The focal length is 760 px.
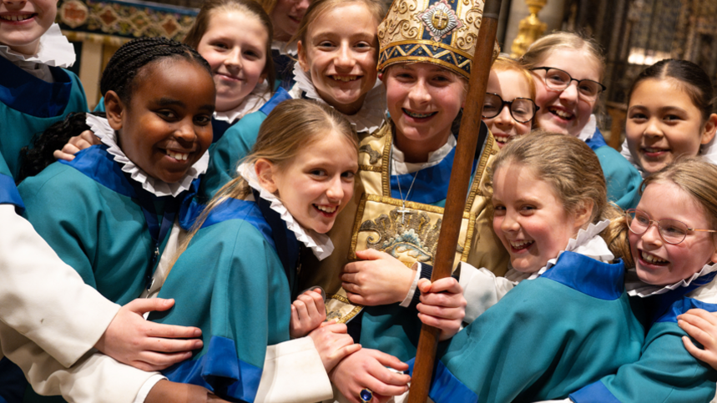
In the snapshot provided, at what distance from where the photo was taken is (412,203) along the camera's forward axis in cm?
207

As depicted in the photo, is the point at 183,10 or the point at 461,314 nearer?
the point at 461,314

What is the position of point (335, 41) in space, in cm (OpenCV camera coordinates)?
(-7, -48, 226)

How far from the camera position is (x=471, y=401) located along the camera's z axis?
5.69 ft

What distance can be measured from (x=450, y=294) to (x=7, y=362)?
1120 millimetres

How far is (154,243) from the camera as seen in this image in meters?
2.01

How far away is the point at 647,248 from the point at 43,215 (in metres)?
1.43

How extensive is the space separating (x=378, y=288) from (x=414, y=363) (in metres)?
0.20

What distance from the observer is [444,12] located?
2.06 meters

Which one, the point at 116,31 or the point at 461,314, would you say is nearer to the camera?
the point at 461,314

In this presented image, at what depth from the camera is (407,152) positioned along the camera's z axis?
2.16 meters

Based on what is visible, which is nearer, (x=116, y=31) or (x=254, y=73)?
(x=254, y=73)

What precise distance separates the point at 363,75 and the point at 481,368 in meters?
0.96

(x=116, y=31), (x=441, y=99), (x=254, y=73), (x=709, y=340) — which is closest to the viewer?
(x=709, y=340)

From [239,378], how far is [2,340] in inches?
24.6

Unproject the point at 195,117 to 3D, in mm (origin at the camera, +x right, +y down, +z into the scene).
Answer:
(-408, -214, 1952)

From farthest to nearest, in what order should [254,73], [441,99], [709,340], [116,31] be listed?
[116,31] → [254,73] → [441,99] → [709,340]

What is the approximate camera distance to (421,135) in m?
2.06

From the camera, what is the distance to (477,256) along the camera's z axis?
210cm

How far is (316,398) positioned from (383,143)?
0.74m

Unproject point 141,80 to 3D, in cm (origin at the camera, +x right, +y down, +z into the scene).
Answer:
(-53, -30, 192)

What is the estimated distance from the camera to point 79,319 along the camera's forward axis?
1772 millimetres

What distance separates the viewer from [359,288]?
1.87m
